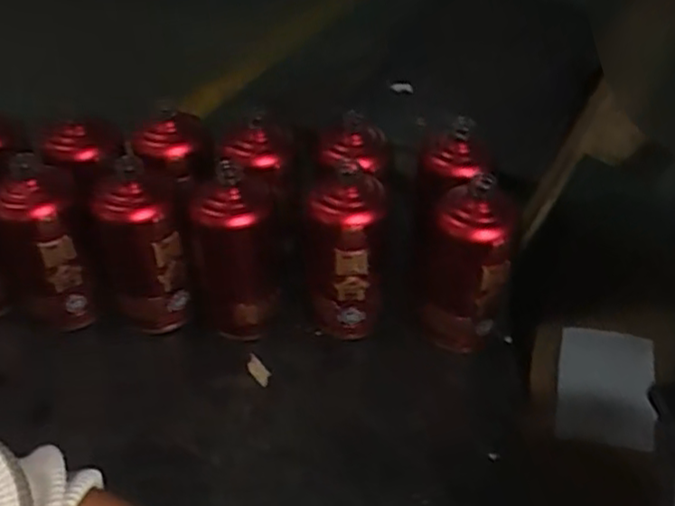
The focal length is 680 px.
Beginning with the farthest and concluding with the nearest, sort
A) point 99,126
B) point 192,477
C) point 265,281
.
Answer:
point 99,126
point 265,281
point 192,477

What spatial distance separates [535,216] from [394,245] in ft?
1.193

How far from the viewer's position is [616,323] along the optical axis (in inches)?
47.04

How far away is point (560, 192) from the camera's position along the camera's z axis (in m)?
0.998

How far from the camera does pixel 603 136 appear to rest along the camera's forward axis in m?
0.945

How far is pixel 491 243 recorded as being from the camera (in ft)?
1.967

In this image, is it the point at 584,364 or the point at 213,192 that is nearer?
the point at 213,192

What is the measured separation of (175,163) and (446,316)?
1.056 ft

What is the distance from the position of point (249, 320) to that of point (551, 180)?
20.91 inches

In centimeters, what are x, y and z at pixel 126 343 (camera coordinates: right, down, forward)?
(-22.0, 9.5, 71.4)

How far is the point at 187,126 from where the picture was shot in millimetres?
766

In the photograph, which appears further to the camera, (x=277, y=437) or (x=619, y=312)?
(x=619, y=312)

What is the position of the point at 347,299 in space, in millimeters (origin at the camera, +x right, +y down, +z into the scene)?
(10, 45, 666)

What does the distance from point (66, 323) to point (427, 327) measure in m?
0.376

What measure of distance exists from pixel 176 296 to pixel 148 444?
0.487 feet

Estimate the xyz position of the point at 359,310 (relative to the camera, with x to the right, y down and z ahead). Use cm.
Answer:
(2.1, 5.7, 67.3)

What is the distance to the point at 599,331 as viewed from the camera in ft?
3.797

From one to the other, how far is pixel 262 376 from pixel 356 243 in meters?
0.167

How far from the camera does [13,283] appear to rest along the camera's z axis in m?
0.687

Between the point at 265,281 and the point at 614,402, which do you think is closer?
the point at 265,281

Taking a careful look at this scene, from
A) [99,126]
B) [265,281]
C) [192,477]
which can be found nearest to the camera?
[192,477]

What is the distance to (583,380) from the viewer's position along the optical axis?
1093mm

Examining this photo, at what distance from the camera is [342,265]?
0.639 meters
